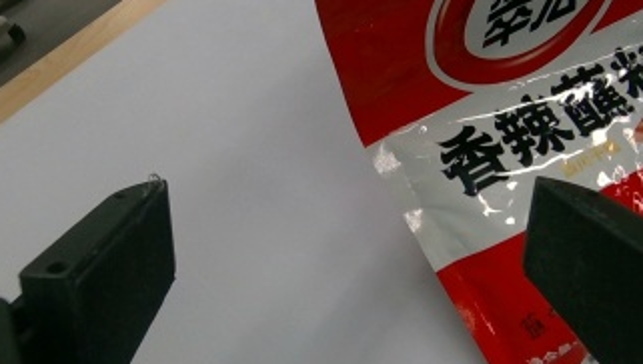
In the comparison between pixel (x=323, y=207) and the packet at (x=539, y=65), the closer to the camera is the packet at (x=539, y=65).
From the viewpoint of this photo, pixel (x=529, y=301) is 17.6 centimeters away.
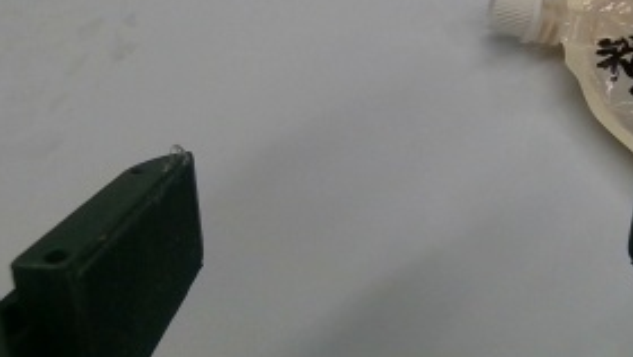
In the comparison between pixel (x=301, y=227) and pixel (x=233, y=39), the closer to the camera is pixel (x=301, y=227).
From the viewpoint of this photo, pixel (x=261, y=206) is 17.3 centimeters away.
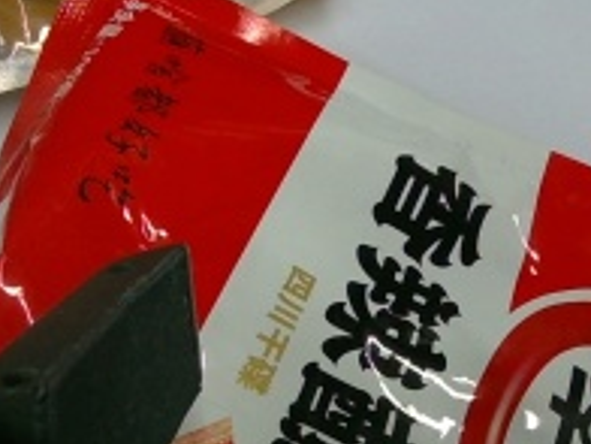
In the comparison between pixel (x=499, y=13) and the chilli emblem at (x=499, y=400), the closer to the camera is the chilli emblem at (x=499, y=400).
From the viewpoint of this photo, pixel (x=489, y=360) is 13.2 centimeters away.
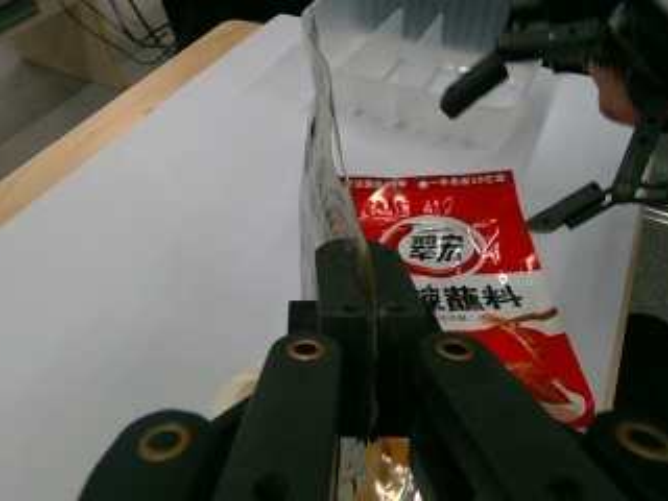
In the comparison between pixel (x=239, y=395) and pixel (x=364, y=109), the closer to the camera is pixel (x=239, y=395).
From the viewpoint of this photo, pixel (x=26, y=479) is 26.6 centimeters away.
